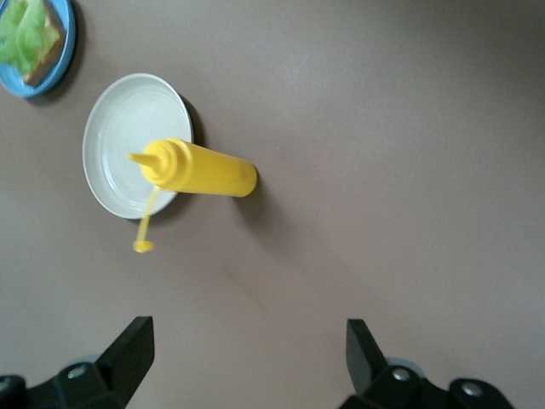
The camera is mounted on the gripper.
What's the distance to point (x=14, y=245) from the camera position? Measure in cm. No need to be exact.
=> Around 58cm
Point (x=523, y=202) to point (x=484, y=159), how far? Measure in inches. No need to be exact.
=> Around 2in
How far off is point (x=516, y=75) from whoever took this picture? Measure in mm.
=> Around 298mm
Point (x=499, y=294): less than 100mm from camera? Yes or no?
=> No
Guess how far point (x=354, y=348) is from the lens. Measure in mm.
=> Around 131mm
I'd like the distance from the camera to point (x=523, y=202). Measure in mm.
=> Around 294mm
